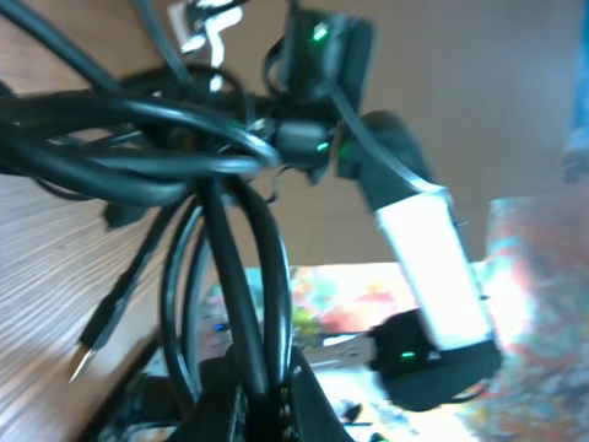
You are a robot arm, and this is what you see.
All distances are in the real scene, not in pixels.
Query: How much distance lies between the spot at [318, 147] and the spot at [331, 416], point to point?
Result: 28 cm
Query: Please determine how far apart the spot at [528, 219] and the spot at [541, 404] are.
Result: 126 cm
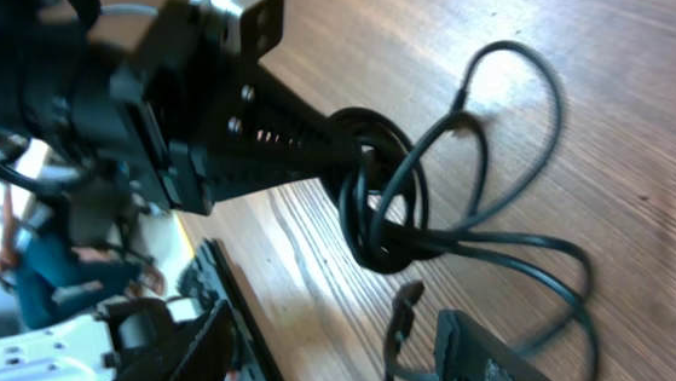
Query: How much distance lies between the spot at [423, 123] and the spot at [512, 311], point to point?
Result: 18 cm
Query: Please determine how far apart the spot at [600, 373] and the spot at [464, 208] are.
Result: 14 cm
